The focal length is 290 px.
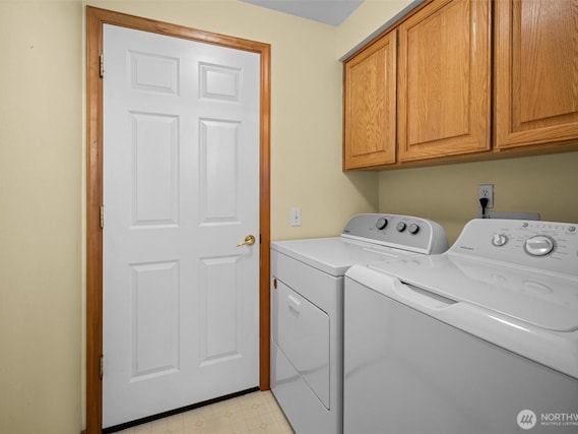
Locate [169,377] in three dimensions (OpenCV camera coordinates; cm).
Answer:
(-68, 91, 162)

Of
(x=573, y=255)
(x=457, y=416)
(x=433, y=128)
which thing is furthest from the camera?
(x=433, y=128)

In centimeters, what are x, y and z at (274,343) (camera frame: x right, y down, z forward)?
(-9, 77, 177)

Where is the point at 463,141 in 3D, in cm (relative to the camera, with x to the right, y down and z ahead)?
(74, -32, 122)

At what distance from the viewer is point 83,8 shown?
4.62 feet

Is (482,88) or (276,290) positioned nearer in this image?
(482,88)

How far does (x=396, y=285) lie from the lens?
0.89 metres

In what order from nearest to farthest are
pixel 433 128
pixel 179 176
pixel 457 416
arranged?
pixel 457 416 → pixel 433 128 → pixel 179 176

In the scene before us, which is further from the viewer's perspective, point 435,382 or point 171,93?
point 171,93

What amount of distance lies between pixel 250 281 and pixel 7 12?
4.93 feet

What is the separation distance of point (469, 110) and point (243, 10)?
1416mm

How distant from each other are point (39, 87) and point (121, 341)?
4.05ft

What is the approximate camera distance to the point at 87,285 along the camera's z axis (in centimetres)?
145

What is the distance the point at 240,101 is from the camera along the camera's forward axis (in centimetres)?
174

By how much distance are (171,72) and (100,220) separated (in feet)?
2.89

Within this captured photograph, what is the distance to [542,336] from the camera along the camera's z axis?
54cm

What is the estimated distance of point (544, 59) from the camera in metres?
0.96

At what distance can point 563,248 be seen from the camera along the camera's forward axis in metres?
0.94

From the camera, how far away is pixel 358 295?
1043mm

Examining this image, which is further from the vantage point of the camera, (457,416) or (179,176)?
(179,176)

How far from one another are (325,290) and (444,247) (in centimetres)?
65

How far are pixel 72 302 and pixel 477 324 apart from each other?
1560mm

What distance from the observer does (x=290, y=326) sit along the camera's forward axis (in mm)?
1557
